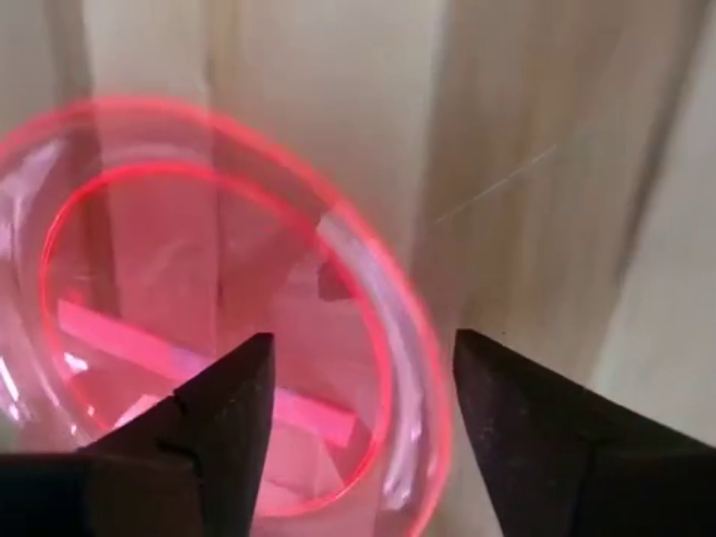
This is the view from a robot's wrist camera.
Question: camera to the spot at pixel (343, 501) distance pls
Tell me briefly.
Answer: Measured from the camera, the spot at pixel (343, 501) is 15 cm away.

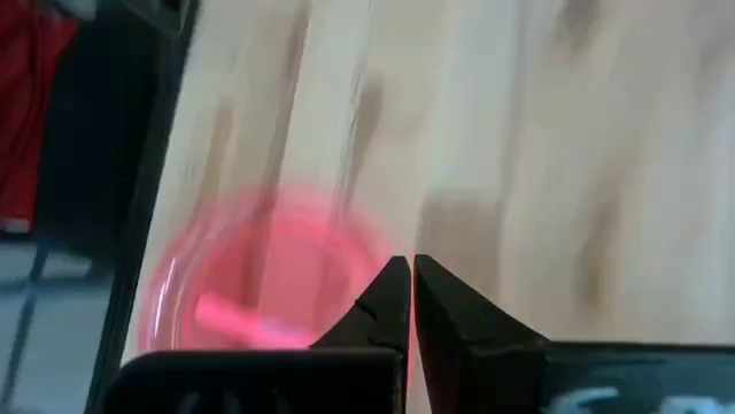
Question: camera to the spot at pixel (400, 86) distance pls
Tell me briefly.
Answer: Measured from the camera, the spot at pixel (400, 86) is 21 cm away.

